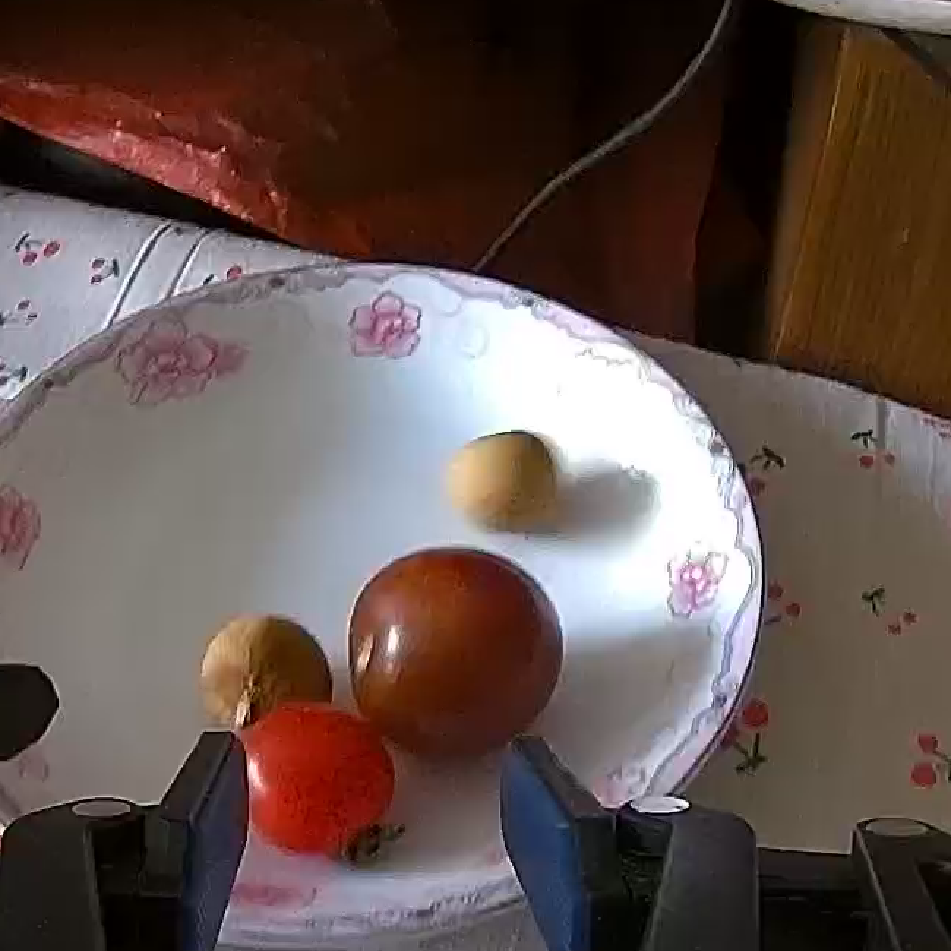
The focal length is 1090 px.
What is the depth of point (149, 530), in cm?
26.1
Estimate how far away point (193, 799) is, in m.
0.117
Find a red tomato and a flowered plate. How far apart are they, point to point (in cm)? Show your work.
Red tomato: pixel (316, 762), depth ≈ 19.0 cm
Flowered plate: pixel (243, 446), depth ≈ 27.6 cm
Offset across the image ≈ 6.4 cm
Depth offset = 27.6 - 19.0 = 8.6 cm
Total distance = sqrt(offset across the image^2 + depth offset^2) = sqrt(6.4^2 + 8.6^2) = 10.7 cm
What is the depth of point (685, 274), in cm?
37.4
